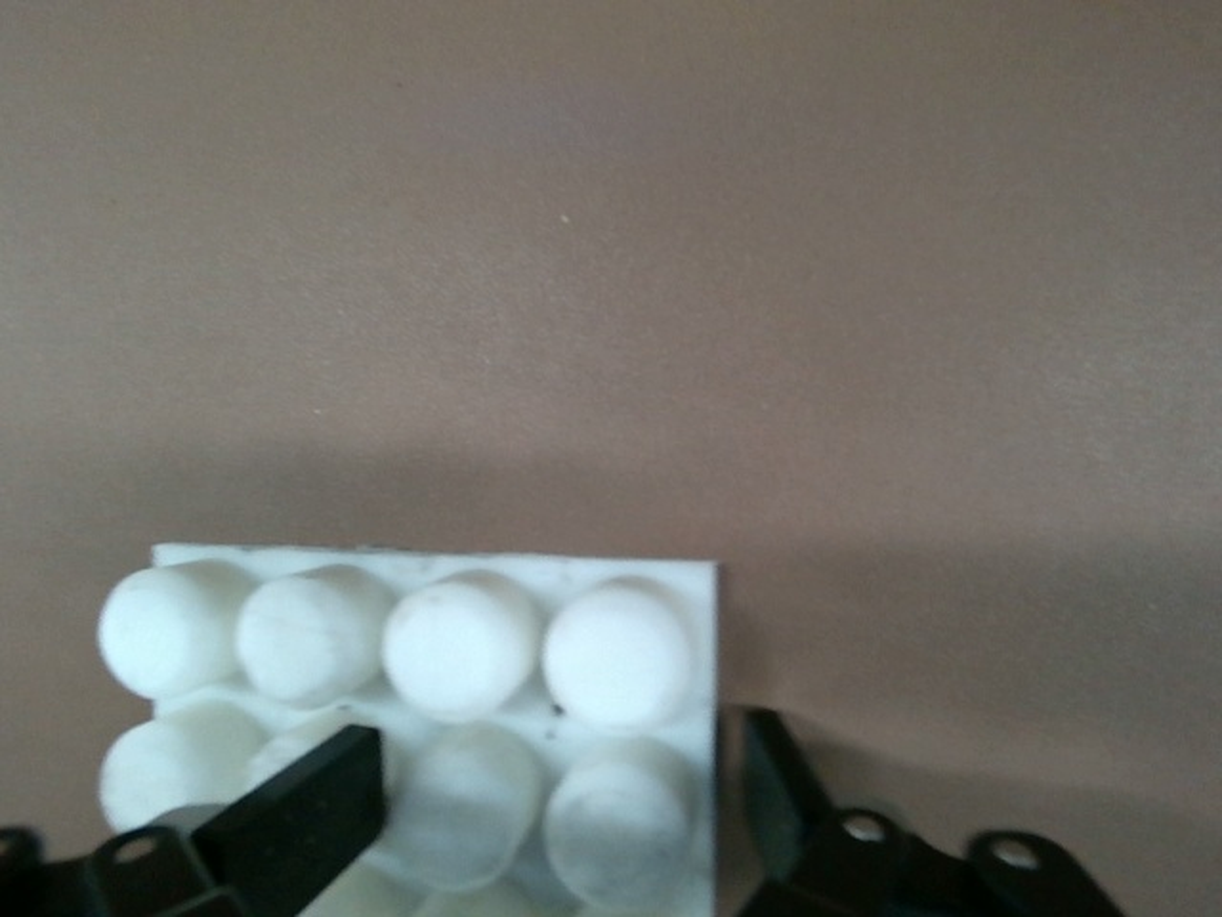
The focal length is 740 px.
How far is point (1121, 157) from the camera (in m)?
0.133
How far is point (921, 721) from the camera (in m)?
0.141
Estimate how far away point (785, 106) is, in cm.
14.4
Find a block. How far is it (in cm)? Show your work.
Pixel: (537, 692)
Endpoints: (128, 730), (713, 730)
Apparent size = 713 − 128 = 585 px
Real size ≈ 12.0 cm
Distance = focal length × real size / apparent size = 740 × 12.0 / 585 = 15.2 cm
